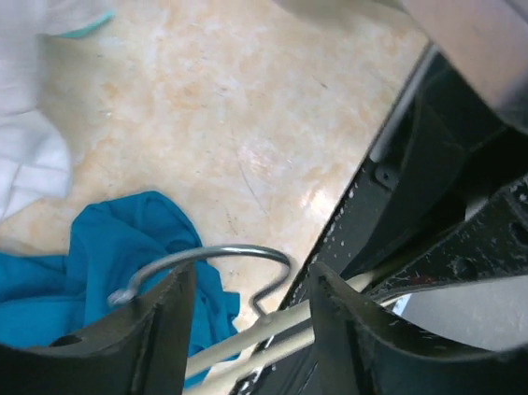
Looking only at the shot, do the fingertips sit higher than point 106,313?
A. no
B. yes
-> B.
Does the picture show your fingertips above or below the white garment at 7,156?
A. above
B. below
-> B.
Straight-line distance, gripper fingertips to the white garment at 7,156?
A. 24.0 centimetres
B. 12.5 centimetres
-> A.
